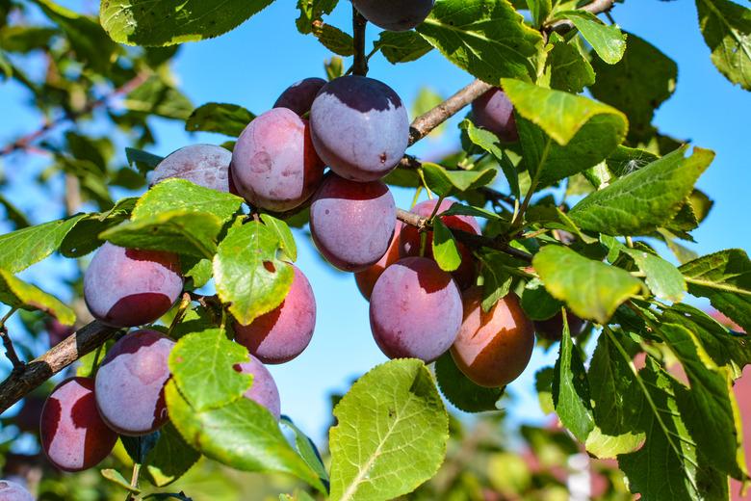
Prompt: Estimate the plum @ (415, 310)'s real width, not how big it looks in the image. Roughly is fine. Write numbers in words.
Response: four centimetres

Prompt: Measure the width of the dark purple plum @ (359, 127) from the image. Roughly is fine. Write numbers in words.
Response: four centimetres

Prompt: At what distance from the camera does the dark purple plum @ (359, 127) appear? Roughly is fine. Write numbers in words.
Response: forty-two centimetres

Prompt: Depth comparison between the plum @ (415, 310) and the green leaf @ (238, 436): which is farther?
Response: the plum

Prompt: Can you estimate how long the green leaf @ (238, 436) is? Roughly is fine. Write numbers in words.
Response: six centimetres

